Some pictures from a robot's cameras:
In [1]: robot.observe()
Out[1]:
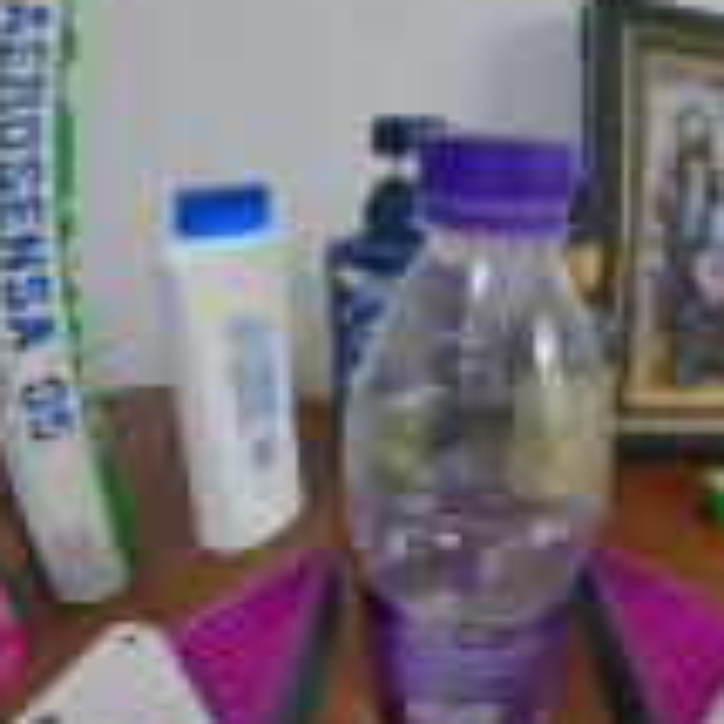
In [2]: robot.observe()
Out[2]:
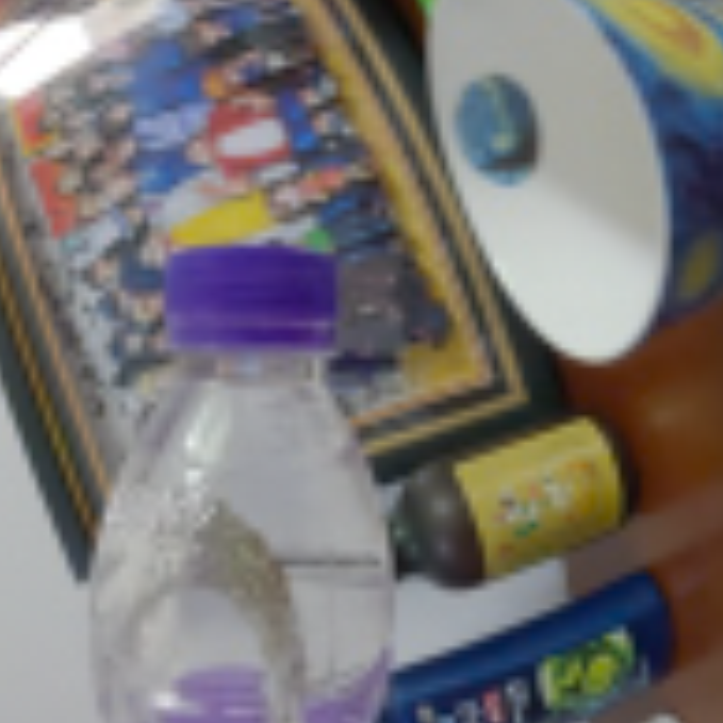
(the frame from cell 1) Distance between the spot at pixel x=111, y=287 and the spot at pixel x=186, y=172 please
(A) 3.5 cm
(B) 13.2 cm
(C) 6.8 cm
B
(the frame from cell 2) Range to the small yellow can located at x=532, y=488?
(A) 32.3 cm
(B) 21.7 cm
A
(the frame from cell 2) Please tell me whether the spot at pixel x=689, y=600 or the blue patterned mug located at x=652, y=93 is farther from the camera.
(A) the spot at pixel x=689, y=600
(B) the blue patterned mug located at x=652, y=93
A
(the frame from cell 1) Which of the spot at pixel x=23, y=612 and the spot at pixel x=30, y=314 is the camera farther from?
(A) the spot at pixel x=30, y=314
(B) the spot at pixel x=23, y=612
B
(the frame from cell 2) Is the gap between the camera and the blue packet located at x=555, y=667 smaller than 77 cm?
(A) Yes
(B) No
A
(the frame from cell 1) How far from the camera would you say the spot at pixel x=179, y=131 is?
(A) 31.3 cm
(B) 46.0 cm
B
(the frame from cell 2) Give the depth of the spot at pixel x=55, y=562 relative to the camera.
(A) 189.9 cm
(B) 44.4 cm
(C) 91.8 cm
B
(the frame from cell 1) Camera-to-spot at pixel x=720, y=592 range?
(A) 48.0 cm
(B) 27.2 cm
B
